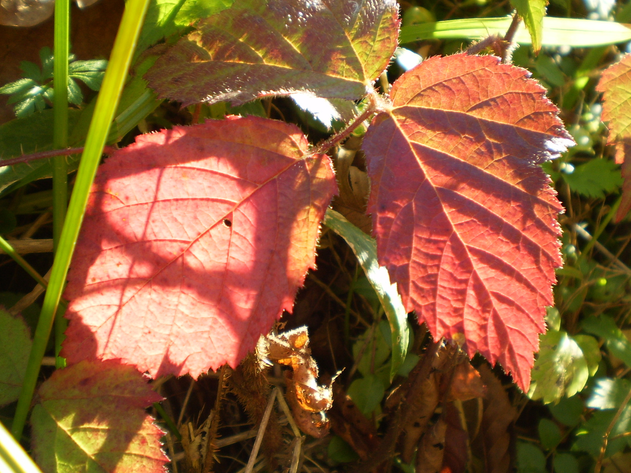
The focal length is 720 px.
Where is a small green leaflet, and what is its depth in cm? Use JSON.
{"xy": [377, 282], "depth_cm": 14.4}
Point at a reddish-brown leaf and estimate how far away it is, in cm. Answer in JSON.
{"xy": [469, 202], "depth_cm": 12.2}
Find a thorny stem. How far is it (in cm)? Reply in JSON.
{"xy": [39, 156], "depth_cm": 12.5}
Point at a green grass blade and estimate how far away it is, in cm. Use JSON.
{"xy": [523, 37], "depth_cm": 16.6}
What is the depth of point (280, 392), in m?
0.163
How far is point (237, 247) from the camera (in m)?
0.119
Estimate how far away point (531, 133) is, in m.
0.123
